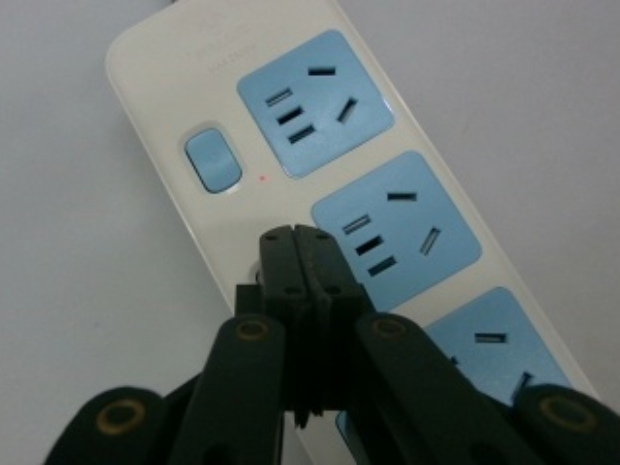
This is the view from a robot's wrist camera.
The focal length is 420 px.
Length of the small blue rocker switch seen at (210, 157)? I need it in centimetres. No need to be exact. Roughly 2 centimetres at its longest.
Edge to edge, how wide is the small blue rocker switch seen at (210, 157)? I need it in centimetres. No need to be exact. 1 centimetre or so.
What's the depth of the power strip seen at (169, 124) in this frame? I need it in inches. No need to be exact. About 5 inches.
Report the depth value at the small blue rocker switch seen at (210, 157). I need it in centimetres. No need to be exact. Maybe 12 centimetres.
